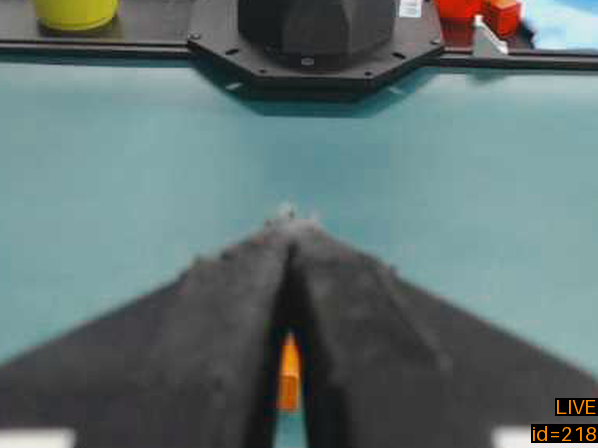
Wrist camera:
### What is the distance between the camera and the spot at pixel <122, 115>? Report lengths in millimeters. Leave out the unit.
740

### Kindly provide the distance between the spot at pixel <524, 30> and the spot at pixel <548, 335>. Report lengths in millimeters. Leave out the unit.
809

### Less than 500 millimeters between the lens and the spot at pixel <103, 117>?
No.

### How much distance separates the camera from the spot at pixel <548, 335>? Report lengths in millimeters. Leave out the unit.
116

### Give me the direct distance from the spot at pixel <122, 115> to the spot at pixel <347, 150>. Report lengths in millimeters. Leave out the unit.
172

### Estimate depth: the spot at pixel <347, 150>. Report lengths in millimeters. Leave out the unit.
701

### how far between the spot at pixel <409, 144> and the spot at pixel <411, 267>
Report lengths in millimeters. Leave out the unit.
151

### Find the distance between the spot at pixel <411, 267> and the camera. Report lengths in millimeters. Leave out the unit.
586

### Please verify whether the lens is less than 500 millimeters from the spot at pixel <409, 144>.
No.

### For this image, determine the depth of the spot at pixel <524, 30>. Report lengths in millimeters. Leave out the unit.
886

